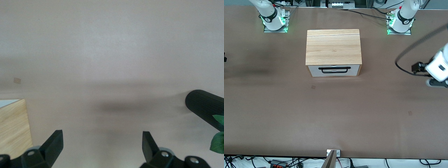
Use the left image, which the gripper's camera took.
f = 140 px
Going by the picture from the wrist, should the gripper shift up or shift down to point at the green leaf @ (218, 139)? down
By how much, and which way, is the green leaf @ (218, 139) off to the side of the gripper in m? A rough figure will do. 0.28 to the right
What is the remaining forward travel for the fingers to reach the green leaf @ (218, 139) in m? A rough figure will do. 0.16
